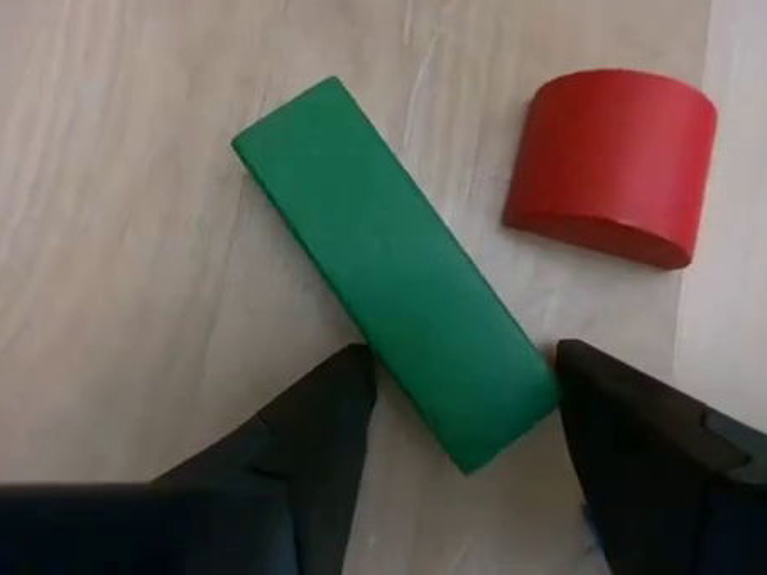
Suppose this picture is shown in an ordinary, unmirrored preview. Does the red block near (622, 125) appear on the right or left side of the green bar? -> right
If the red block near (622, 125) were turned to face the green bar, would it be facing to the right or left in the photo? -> left
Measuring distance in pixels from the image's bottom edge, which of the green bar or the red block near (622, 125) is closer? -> the green bar
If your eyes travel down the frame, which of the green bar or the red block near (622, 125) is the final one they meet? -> the green bar
